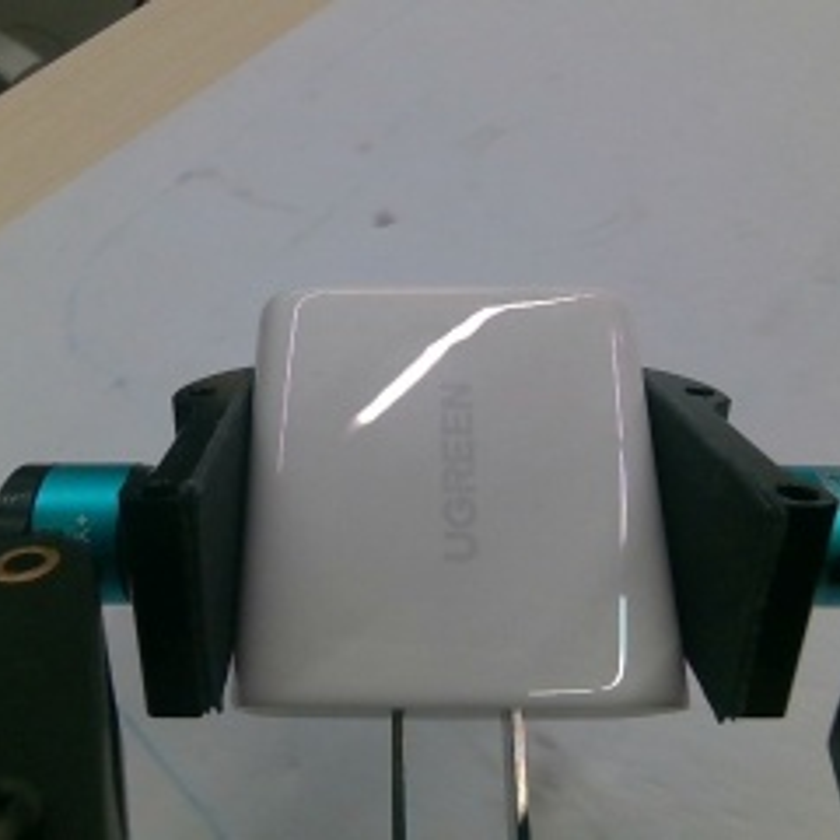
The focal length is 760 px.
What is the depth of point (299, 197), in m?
0.25
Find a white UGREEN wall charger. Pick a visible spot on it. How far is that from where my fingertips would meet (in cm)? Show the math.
Where the fingertips would meet: pixel (439, 470), depth: about 11.4 cm
White UGREEN wall charger: pixel (453, 586), depth: about 8.7 cm
Forward = object depth - fingertip depth = 8.7 - 11.4 = -2.7 cm
Right of the fingertips: about -0.1 cm
Down from the fingertips: about 1.2 cm
Distance = sqrt(forward^2 + right^2 + down^2) = sqrt((-2.7)^2 + (-0.1)^2 + 1.2^2) = 3.0 cm
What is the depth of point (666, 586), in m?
0.09
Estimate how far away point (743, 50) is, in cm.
26.9
